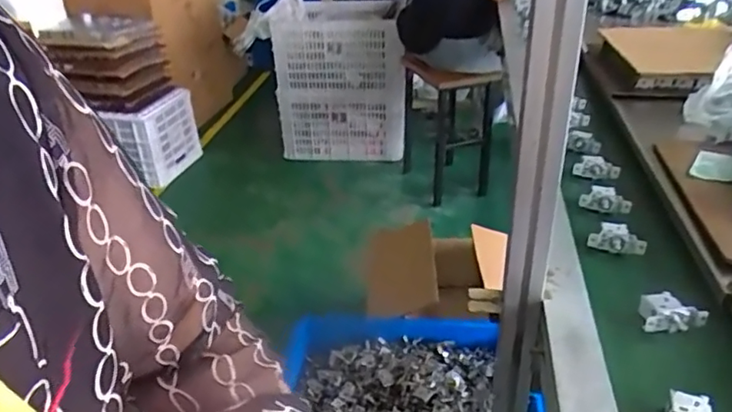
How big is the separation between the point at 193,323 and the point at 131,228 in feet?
0.335

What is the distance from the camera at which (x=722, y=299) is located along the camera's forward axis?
629mm

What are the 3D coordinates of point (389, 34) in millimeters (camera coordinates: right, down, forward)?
(94, -684, 2317)

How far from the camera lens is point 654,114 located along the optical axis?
1.167 m

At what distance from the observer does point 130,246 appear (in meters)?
0.253

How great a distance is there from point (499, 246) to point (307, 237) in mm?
675

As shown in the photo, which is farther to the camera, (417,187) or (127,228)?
(417,187)

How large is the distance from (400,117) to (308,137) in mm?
427

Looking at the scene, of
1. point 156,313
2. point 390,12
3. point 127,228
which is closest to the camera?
point 127,228

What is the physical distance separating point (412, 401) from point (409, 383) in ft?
0.130

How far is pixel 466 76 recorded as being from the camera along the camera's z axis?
213.8 centimetres

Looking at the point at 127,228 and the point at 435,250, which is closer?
the point at 127,228

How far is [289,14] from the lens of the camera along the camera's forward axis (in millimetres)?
2446

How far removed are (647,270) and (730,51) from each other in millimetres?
685

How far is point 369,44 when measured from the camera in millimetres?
2421

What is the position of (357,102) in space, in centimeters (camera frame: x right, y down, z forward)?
(-3.9, -45.7, 255.9)

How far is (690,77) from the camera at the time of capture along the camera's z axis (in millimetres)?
1188

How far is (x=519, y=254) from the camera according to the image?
0.621 meters

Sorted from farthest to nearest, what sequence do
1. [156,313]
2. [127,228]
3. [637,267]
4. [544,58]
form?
[637,267]
[544,58]
[156,313]
[127,228]

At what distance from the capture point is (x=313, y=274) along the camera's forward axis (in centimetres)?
188.9

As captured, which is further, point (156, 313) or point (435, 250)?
point (435, 250)

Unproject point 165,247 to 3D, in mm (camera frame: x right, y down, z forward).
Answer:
(-95, 20, 275)

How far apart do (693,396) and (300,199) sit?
173.5 centimetres
